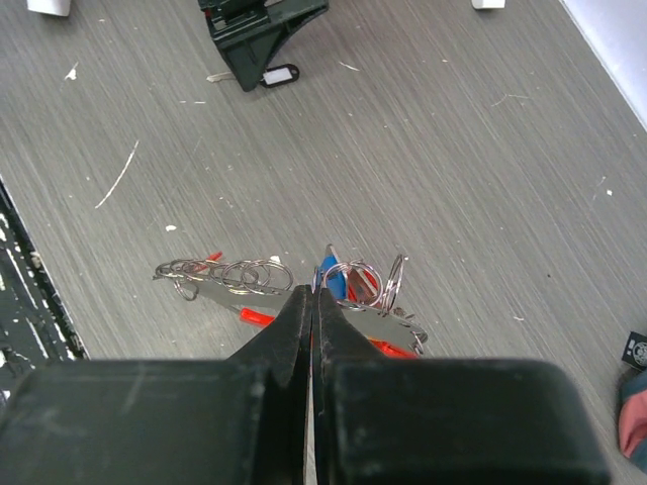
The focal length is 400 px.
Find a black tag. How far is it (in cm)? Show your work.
Location: (634, 356)
Opposite edges: (633, 367), (642, 336)
Span in pixels = √((642 - 633)² + (367 - 336)²) = 32 px
Real span ≈ 3.8 cm
Distance from the camera = focal length · real span / span in pixels = 400 · 3.8 / 32 = 47.5 cm
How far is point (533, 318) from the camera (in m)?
0.434
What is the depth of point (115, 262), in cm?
37.0
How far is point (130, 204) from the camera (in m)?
0.382
